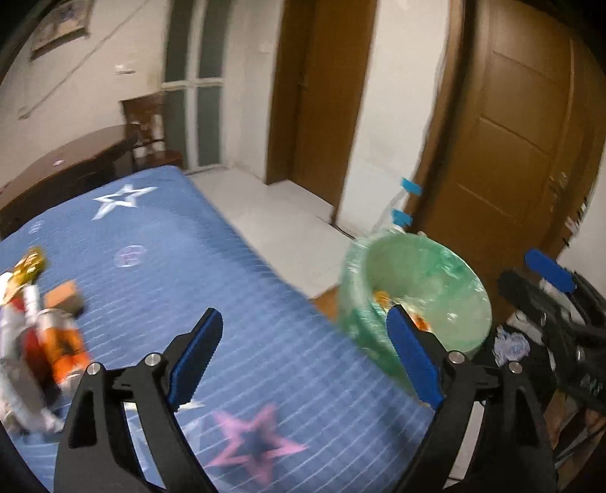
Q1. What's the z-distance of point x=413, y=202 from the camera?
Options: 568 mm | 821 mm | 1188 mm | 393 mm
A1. 1188 mm

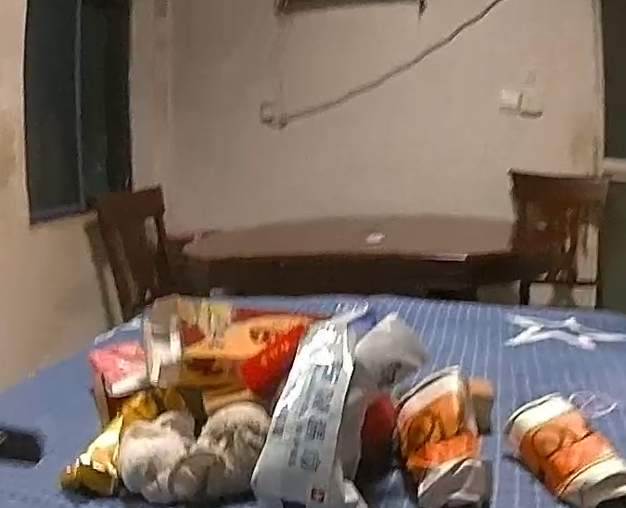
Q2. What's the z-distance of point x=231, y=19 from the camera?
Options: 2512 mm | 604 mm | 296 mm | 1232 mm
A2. 2512 mm

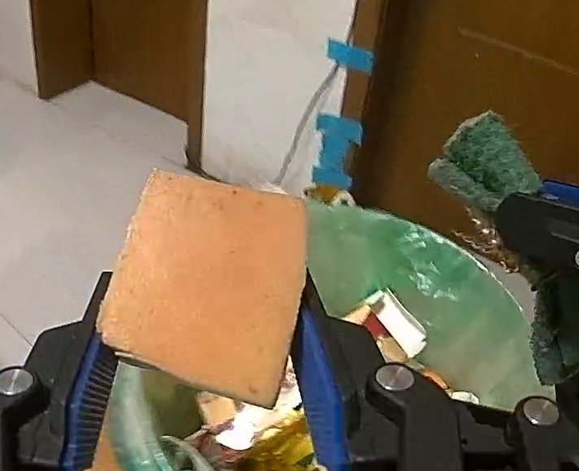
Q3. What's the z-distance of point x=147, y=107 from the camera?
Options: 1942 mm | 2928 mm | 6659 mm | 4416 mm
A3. 1942 mm

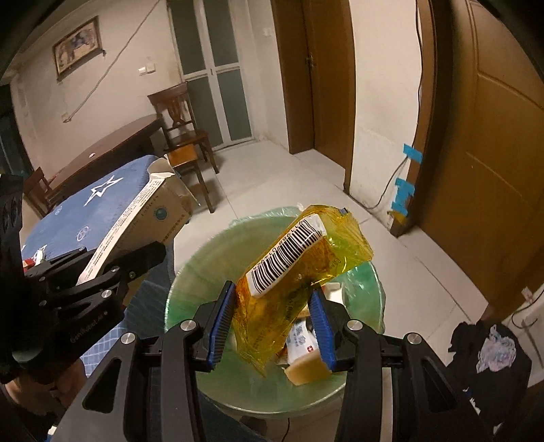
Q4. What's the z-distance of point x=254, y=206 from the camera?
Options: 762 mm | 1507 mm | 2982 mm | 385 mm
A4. 1507 mm

